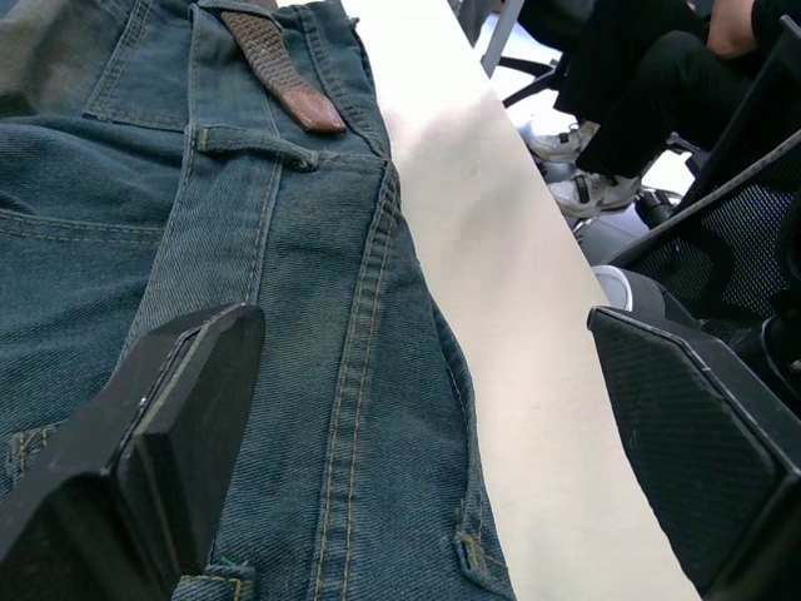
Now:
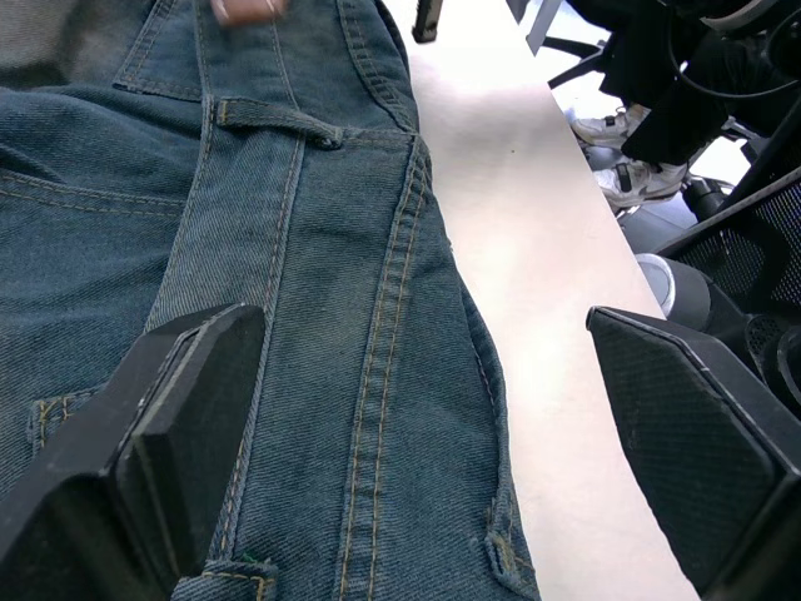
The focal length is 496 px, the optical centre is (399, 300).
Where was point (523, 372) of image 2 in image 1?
[491, 383]
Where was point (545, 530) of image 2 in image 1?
[517, 533]
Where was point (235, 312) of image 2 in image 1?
on the gripper
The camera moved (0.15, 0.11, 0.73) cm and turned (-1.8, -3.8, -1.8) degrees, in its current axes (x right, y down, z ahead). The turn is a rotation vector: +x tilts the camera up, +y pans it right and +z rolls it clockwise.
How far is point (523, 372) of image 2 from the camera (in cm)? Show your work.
In image 1: (491, 383)
Lens distortion: small
With the camera's turn undone = (491, 383) rotated by (1.8, 3.8, 1.8) degrees = (523, 372)
Shift in x = 523 - 523 = 0 px, too small to triangulate
Estimated depth: about 18.4 cm
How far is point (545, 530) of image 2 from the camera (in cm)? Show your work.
In image 1: (517, 533)
Lens distortion: small
With the camera's turn undone = (517, 533) rotated by (1.8, 3.8, 1.8) degrees = (543, 522)
Shift in y = 522 - 530 = -8 px, too small to triangulate
Estimated depth: about 15.3 cm
